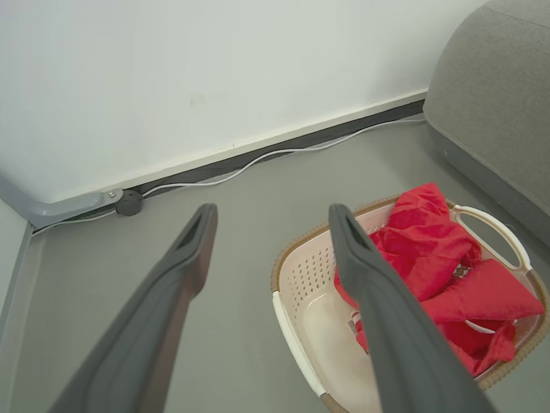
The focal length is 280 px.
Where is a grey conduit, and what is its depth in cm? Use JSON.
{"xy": [40, 209], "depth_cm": 53.6}
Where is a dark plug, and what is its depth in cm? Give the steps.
Pixel: (129, 203)
Opposite edges: (122, 215), (138, 192)
Size in the image = sqrt((138 - 122)**2 + (215 - 192)**2) = 28 px
Physical size ~ 5.9 cm
Depth = focal length * physical size / size in the image = 280 * 5.9 / 28 = 59.0 cm
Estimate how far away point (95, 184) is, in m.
0.576
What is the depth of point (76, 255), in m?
0.551
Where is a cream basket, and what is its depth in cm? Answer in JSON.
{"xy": [298, 275], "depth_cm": 37.2}
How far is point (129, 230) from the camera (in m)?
0.577
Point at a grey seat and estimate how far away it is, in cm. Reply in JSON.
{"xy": [538, 126], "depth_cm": 34.9}
